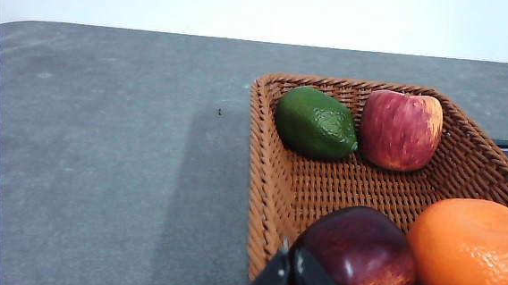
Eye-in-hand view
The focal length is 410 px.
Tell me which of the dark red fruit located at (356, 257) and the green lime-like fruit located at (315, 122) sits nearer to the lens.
It's the dark red fruit.
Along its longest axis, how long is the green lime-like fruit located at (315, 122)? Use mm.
I'd say 84 mm.
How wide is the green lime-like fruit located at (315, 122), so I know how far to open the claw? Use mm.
Approximately 57 mm.
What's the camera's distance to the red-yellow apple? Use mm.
Estimated at 335 mm.
